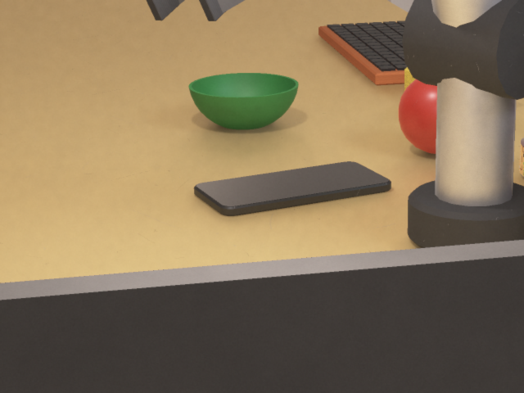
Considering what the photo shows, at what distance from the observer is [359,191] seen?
112.2cm

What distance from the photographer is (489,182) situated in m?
0.977

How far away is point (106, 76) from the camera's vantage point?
5.190ft

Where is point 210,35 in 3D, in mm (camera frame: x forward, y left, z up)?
(1811, 69, 216)

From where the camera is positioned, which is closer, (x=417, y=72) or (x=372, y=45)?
(x=417, y=72)

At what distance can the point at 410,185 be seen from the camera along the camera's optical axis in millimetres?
1151

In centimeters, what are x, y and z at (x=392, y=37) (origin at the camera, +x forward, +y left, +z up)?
(168.8, -16.4, 19.9)

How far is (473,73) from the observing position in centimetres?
94.1

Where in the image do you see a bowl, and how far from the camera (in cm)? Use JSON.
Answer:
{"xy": [244, 107], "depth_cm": 130.2}

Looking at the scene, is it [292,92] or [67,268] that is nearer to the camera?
[67,268]

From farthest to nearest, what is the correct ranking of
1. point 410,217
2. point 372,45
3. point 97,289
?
point 372,45 → point 410,217 → point 97,289

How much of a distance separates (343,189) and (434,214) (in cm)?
15.3

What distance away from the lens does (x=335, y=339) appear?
0.601 meters

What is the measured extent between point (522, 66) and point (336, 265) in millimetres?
400

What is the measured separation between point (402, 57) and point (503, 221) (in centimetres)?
63.0

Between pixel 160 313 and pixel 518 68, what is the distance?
449mm

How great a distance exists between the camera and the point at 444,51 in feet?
3.117

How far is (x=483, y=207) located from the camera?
979 millimetres
